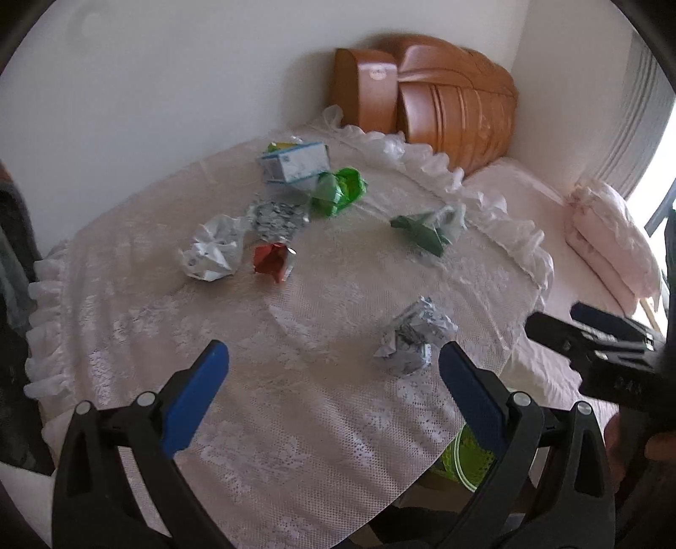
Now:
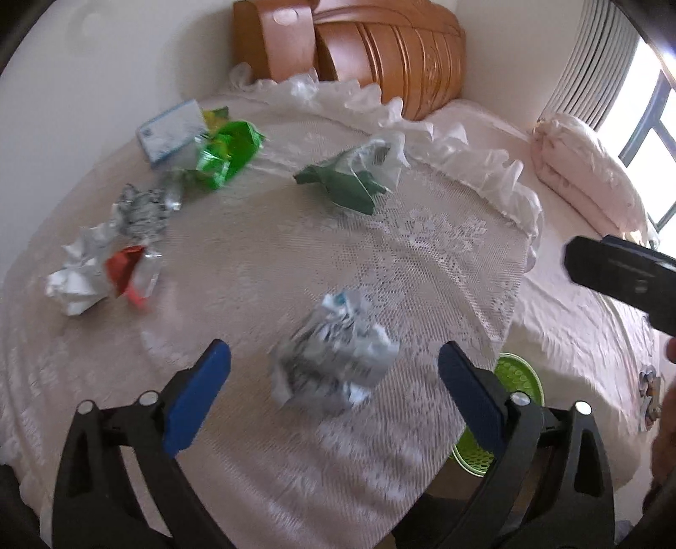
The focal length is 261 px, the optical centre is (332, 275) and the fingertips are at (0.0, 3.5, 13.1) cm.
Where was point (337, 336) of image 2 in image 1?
[428, 317]
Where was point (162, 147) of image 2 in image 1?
[295, 173]
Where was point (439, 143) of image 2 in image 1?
[486, 211]
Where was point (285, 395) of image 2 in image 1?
[391, 351]
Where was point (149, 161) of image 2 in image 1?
[282, 180]
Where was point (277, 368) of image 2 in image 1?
[391, 332]
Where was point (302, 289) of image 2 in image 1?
[391, 297]
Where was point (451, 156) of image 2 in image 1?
[493, 222]
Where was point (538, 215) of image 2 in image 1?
[549, 273]
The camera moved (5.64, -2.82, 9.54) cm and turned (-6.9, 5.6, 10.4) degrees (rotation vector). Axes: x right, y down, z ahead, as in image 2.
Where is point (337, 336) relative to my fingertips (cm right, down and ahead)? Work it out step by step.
Match in image 1: (428, 317)
Lens distortion: small
Corrected for the turn = (428, 317) rotated by (6.9, -5.6, -10.4) degrees = (402, 270)
Shift in y = 270 - 336 = -66 px
Pixels from centre = 270 - 275 = -5 px
Depth = (focal length * move down - pixels from centre * move ahead) / shift = (261 * (-2.82) - (-5) * 9.54) / (-66) = (-736.02 - (-47.7)) / (-66) = -688.32 / (-66) = 10.4 cm
Right of the camera = (x - centre x) * depth / focal length = (337 - 332) * 10.4 / 261 = 0.2 cm
Down from the camera = (y - centre y) * depth / focal length = (336 - 275) * 10.4 / 261 = 2.4 cm
From the fingertips = (right, down, depth) - fingertips = (0.2, 2.4, 10.4) - (0.0, 3.5, 13.1) = (0.2, -1.1, -2.7) cm
Between the fingers? maybe
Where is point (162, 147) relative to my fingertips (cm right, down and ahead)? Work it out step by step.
Match in image 1: (295, 173)
Lens distortion: too large to triangulate
Depth ≈ 17.8 cm
Right of the camera ≈ -15.5 cm
Down from the camera ≈ -11.6 cm
From the fingertips = (right, down, depth) - fingertips = (-15.5, -11.6, 17.8) - (0.0, 3.5, 13.1) = (-15.5, -15.1, 4.7) cm
Between the fingers? no
